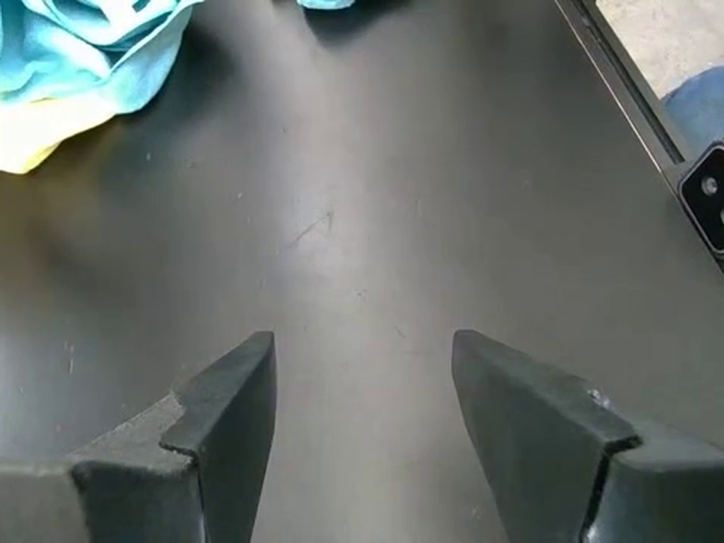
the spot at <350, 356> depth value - 0.29 m
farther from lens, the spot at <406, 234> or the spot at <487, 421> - The spot at <406, 234>
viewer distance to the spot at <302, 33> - 0.39 m
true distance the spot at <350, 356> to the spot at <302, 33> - 0.27 m
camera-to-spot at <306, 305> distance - 0.30 m
